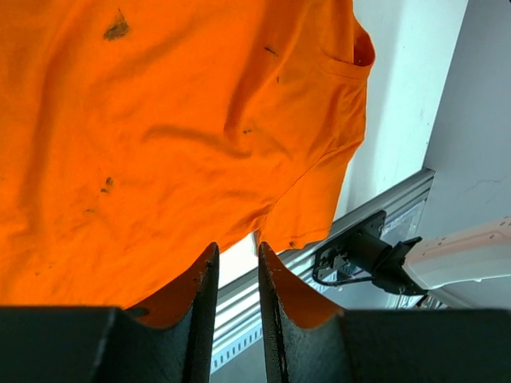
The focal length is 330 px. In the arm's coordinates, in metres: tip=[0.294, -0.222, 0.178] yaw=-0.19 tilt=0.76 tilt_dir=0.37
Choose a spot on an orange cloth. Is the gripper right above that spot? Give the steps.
Orange cloth: at (142, 131)
Spot straight below the gripper: (109, 152)
Offset right in the image ~ 0.029 m
Offset up in the image ~ 0.011 m
Image right, in the arm's axes = (cos(yaw), sin(yaw)) = (cos(-0.19), sin(-0.19)) = (0.982, -0.189)
Image up, in the arm's axes = (-sin(yaw), cos(yaw)) = (0.189, 0.982)
Move = offset right * image right + offset up * image up = 0.029 * (0.982, -0.189) + 0.011 * (0.189, 0.982) = (0.031, 0.005) m
Goal = tip + move = (0.294, -0.222) + (0.031, 0.005) = (0.325, -0.217) m
Distance to move = sqrt(0.031**2 + 0.005**2) = 0.031 m
Lined up (within 0.02 m)? 0.031 >= 0.02, so no
